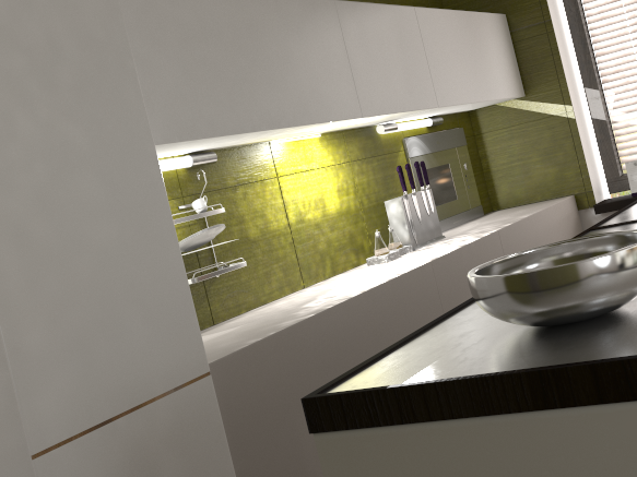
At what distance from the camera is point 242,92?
2.86 m

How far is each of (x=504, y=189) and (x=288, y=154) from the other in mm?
1775

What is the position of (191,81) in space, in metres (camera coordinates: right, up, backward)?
(-0.35, 0.43, -2.67)

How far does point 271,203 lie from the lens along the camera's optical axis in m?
3.45

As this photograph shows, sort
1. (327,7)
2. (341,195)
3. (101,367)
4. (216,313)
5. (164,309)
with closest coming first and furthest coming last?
1. (101,367)
2. (164,309)
3. (216,313)
4. (327,7)
5. (341,195)

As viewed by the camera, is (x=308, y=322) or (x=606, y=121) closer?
(x=308, y=322)

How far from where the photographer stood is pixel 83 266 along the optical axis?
81.8 inches

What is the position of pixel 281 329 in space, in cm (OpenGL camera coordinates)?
(-10, -24, -262)

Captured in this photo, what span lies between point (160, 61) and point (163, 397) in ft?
2.96

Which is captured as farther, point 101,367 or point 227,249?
point 227,249

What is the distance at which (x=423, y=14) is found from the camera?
3993 mm

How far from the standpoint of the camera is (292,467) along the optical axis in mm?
2542

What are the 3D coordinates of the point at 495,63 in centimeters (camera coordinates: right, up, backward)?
(85, 84, -457)

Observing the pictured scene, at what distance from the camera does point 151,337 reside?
7.23 ft

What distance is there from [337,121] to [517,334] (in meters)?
1.88

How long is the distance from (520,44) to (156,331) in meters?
3.17

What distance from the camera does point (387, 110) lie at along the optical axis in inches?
141

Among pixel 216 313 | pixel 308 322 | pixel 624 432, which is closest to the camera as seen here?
pixel 624 432

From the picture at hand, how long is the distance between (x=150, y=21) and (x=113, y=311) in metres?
0.86

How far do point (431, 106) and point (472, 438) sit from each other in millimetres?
2717

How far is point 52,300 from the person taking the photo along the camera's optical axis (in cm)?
200

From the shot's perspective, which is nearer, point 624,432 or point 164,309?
point 624,432

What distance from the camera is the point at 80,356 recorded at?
2034 mm
